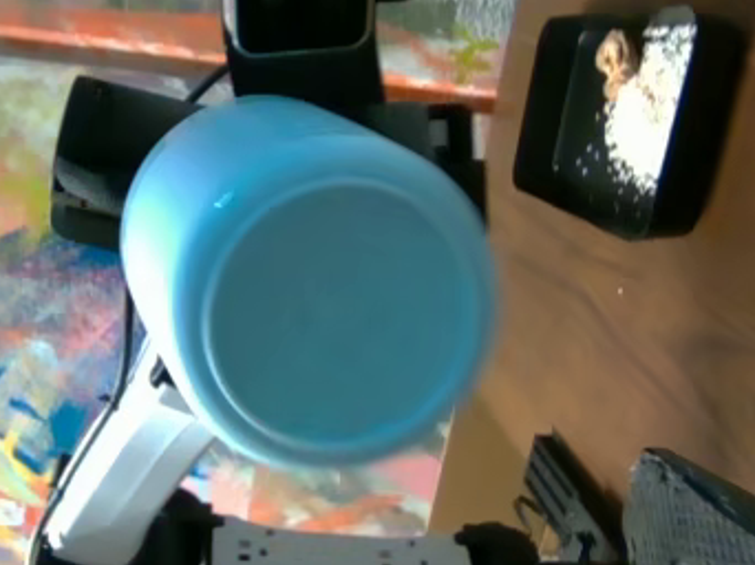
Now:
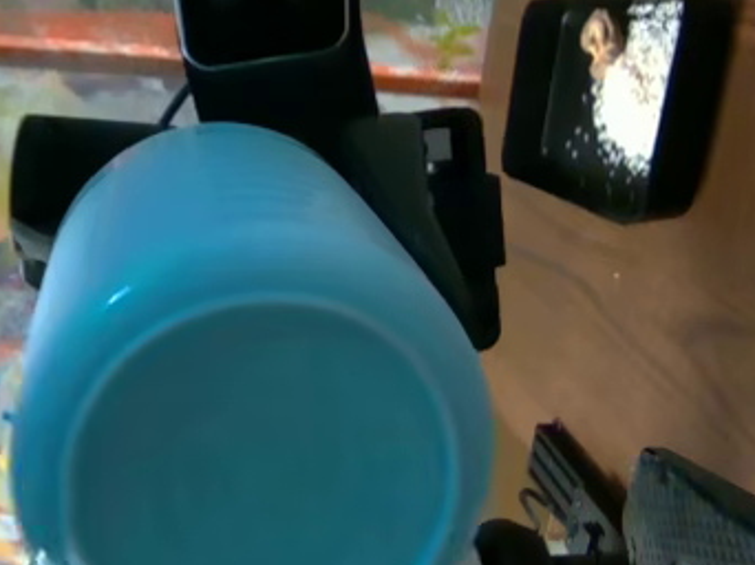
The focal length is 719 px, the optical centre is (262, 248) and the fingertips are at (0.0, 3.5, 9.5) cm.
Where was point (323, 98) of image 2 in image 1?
[343, 86]
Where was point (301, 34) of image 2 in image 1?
[328, 33]
